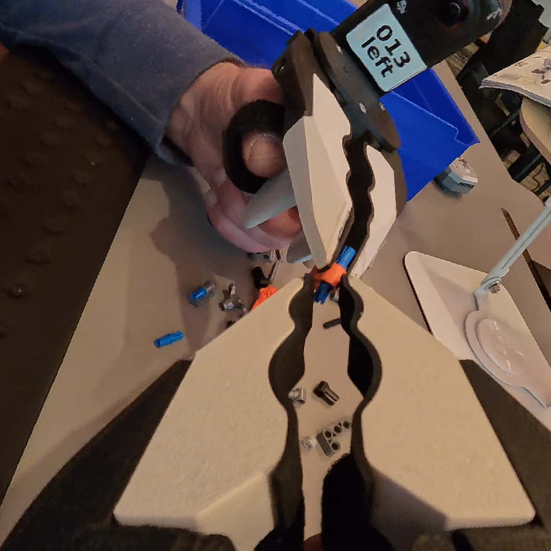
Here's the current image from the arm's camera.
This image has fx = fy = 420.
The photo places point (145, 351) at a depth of 23.7 centimetres.
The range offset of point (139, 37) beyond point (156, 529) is 22.8 centimetres.
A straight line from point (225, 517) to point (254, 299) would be 23.6 centimetres long.
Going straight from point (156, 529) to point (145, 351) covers 18.4 centimetres.
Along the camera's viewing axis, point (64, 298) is 21.9 centimetres out.
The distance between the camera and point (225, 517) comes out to 6.2 centimetres.
